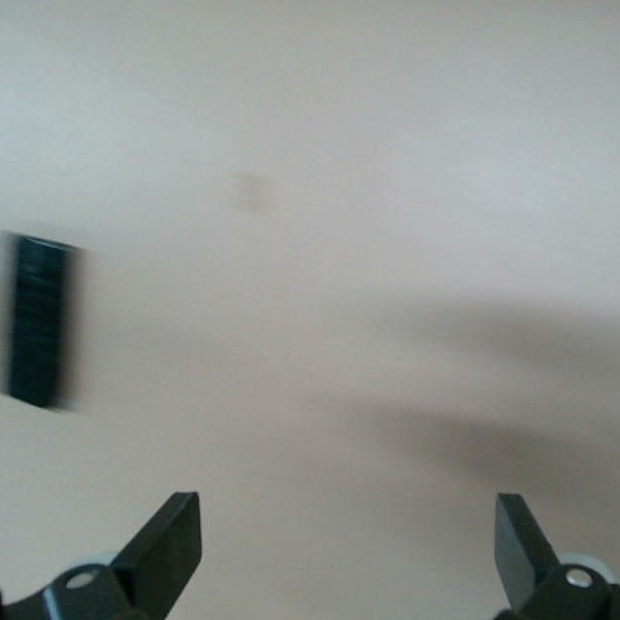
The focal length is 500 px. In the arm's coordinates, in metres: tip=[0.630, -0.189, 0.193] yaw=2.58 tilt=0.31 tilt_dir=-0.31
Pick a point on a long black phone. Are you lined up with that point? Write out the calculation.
Long black phone: pixel (39, 320)
Going straight down, the gripper lands at: (450, 355)
Error right in the image ≈ -0.386 m
Error up in the image ≈ 0.013 m
Image right, in the arm's axes = (cos(yaw), sin(yaw)) = (cos(2.58), sin(2.58)) = (-0.846, 0.533)
Image up, in the arm's axes = (-sin(yaw), cos(yaw)) = (-0.533, -0.846)
Move = error right × image right + error up × image up = -0.386 × (-0.846, 0.533) + 0.013 × (-0.533, -0.846) = (0.320, -0.217) m
New position = tip + move = (0.630, -0.189) + (0.320, -0.217) = (0.950, -0.406) m
Distance to move = √(0.320² + (-0.217)²) = 0.387 m
Lined up (within 0.02 m)? 0.387 ≥ 0.02, so no
